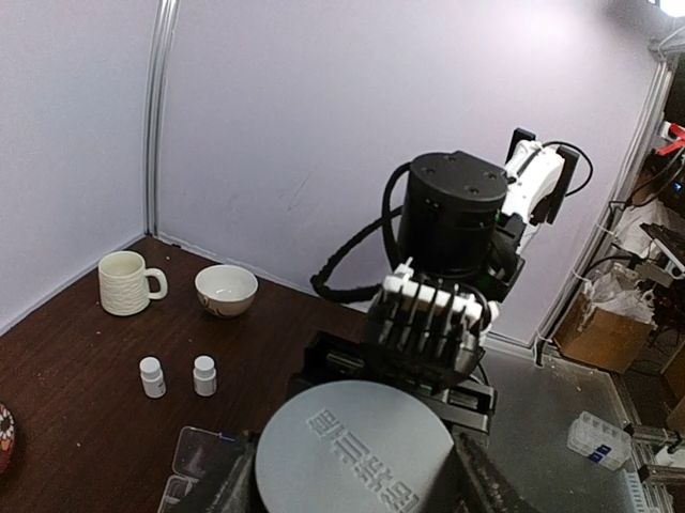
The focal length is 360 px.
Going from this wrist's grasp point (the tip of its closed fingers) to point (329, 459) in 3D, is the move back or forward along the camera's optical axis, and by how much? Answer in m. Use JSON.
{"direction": "back", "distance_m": 0.017}

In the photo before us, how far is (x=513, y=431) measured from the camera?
1.795ft

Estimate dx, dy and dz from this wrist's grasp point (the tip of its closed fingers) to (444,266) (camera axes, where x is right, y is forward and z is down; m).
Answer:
(0.050, 0.102, -0.054)

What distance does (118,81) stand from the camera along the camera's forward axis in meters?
0.59

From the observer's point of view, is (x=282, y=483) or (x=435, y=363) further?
(x=435, y=363)

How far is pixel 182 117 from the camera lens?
2.405 ft

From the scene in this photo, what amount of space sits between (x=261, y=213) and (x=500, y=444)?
676 mm

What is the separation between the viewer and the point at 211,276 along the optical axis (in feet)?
2.14

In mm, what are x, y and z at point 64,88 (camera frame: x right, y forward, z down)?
(-530, 459, -331)

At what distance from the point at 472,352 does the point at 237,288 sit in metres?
0.62

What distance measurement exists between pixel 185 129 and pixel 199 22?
25.6 cm

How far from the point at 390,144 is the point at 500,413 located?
1.789 feet

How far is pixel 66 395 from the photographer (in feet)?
1.29

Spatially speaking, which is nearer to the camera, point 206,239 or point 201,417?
point 201,417

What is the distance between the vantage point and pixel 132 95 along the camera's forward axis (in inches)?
25.43

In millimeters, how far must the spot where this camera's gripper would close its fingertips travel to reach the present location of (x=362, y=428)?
16

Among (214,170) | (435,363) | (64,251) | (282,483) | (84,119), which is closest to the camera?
(282,483)

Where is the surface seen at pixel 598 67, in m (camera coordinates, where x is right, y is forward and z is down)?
(0.460, 0.493, -0.374)

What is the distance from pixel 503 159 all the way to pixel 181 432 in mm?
692

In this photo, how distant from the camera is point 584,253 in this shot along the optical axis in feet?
2.13

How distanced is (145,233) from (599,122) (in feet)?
3.60

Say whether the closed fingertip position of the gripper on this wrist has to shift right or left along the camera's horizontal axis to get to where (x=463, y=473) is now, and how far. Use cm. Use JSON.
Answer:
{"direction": "right", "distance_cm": 2.6}

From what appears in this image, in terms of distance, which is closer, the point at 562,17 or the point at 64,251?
the point at 562,17

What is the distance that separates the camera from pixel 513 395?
2.046 feet

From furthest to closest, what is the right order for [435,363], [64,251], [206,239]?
[206,239]
[64,251]
[435,363]

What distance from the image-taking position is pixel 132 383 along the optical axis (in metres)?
0.46

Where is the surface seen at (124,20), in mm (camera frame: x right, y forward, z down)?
(-473, 522, -513)
